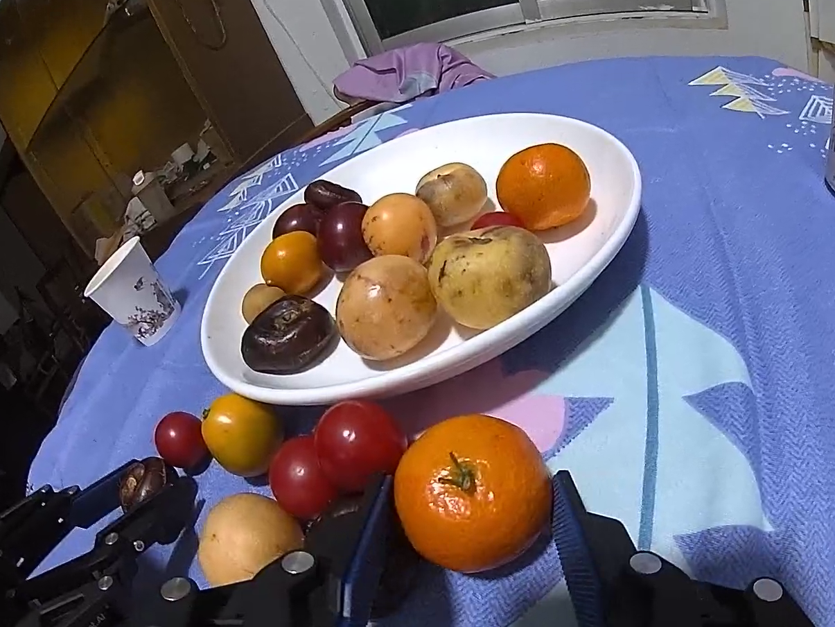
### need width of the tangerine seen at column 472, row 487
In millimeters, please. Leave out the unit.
41

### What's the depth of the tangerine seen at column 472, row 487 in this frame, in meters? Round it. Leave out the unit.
0.10

